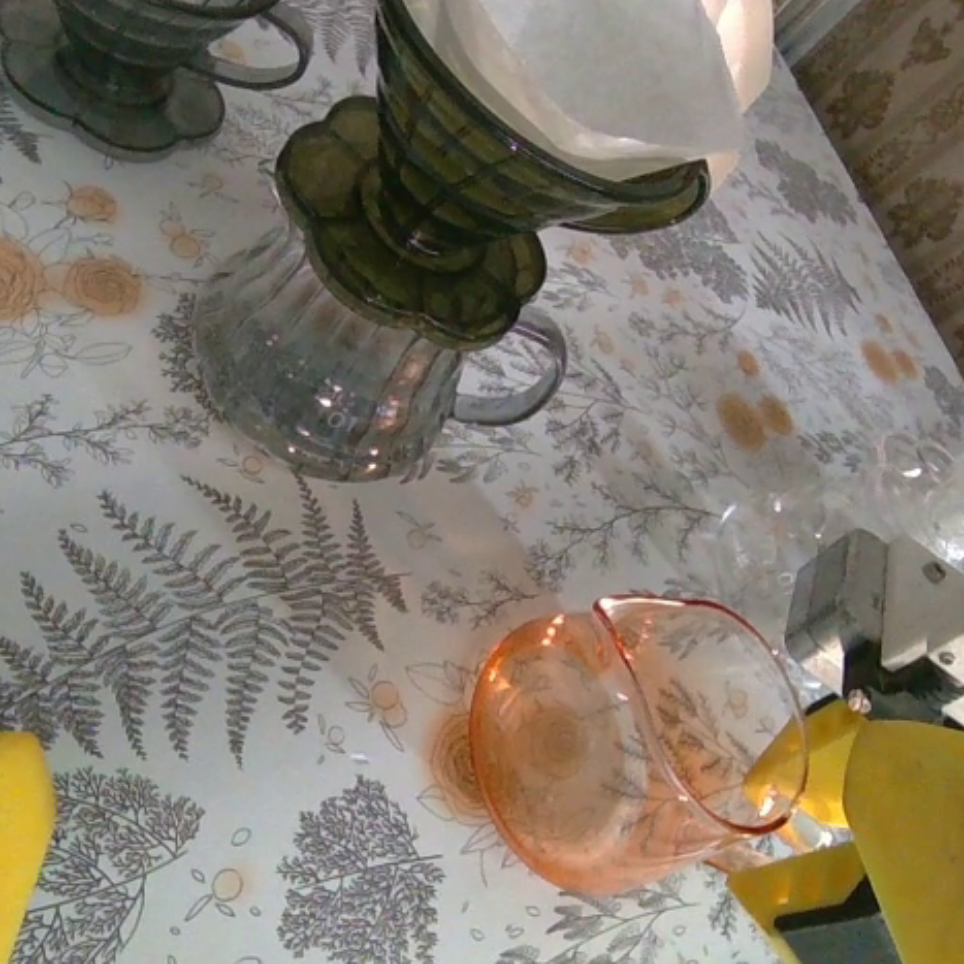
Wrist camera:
Prompt: How far is the white coffee filter located at 570,58 displaced vertically from the end effector's aim, in the end effector frame (cm)?
Response: 7.8 up

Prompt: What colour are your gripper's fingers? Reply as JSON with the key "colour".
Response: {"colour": "yellow"}

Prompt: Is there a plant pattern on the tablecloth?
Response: Yes, the tablecloth is printed with ferns and other plants.

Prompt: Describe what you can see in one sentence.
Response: A table with a botanical-print cloth holds a clear glass server topped by a dark green coffee dripper with a paper filter, another dark dripper, and an orange-tinted glass pitcher near a yellow-fingered gripper.

Prompt: Approach-axis distance from fingertips to the white coffee filter located at 570,58, please. Measure in cm. Just the number.
Response: 20.3

